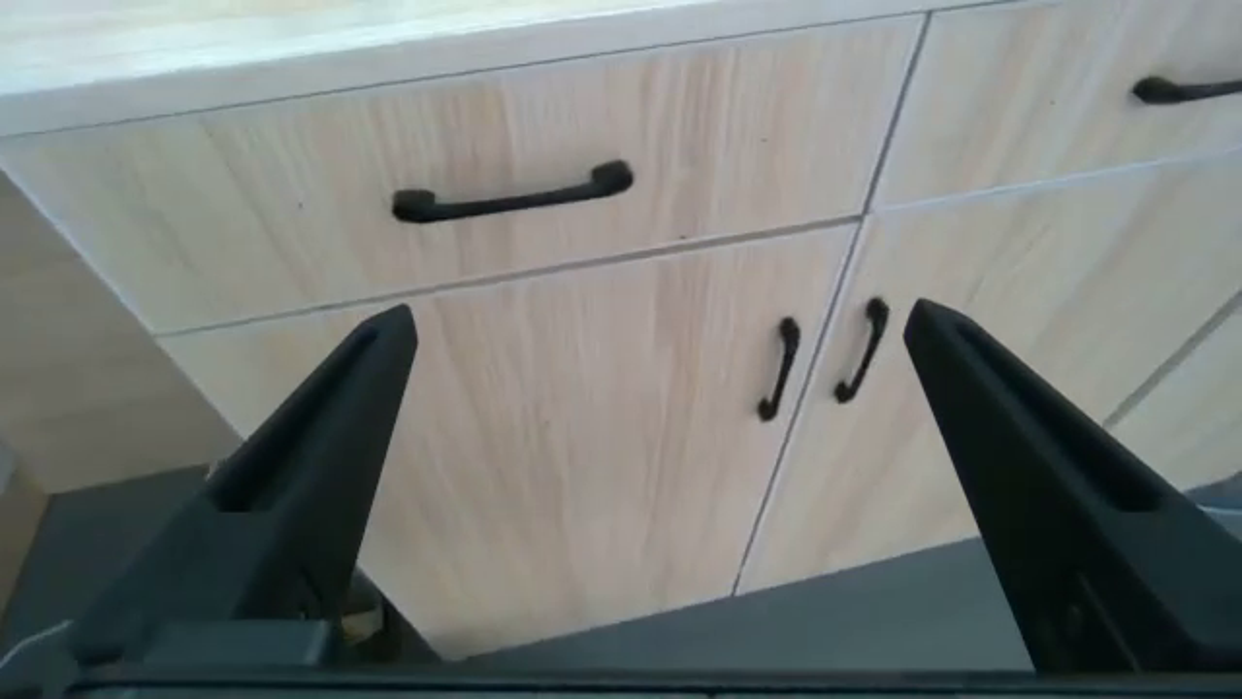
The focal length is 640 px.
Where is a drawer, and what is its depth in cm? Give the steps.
Location: (222, 206)
Opposite edges: (70, 238), (889, 121)
Size in pixels = sqrt((889 - 70)**2 + (238 - 121)**2) = 827 px
True size ~ 43.9 cm
Distance from the camera = focal length * true size / size in pixels = 640 * 43.9 / 827 = 34.0 cm
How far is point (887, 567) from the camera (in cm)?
103.5
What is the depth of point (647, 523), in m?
0.820
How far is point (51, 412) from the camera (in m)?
1.096
